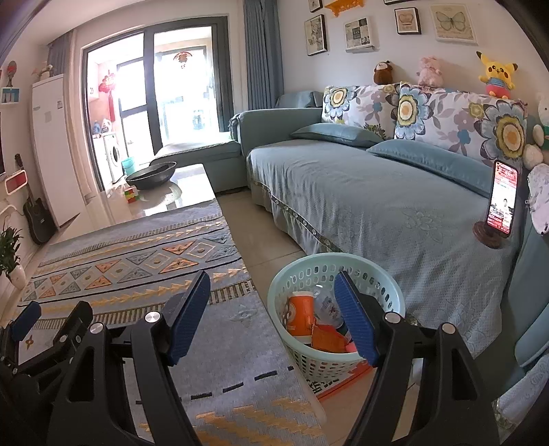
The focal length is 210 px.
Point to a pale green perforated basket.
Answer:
[347, 266]

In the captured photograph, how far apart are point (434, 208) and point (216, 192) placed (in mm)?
1528

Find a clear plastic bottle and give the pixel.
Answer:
[326,304]

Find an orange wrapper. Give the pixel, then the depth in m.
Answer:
(328, 340), 0.379 m

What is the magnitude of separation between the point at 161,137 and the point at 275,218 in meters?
2.016

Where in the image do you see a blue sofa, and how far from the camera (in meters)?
(377, 206), 0.504 meters

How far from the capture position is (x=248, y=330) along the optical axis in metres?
0.254

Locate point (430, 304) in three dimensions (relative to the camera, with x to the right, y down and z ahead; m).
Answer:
(0.353, 0.185, 0.356)

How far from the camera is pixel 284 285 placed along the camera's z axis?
0.433m

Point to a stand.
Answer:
(489, 235)

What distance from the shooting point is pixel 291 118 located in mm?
1405

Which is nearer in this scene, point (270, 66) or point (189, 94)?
point (270, 66)

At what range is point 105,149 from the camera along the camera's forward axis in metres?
2.387

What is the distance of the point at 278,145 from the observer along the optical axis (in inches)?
48.96

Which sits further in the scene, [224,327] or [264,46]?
[264,46]

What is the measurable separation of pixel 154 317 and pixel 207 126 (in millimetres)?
3044

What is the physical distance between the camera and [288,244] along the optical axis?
3.509ft

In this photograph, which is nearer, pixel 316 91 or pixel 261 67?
pixel 316 91

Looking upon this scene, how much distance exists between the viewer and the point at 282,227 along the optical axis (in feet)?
3.586

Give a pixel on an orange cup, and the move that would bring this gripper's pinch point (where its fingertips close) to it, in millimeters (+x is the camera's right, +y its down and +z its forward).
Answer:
(301, 312), offset (56, 151, 284)

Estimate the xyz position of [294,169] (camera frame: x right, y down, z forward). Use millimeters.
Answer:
(85, -219, 855)

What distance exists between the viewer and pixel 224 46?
1.945 m

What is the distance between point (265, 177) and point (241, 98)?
1.739 m
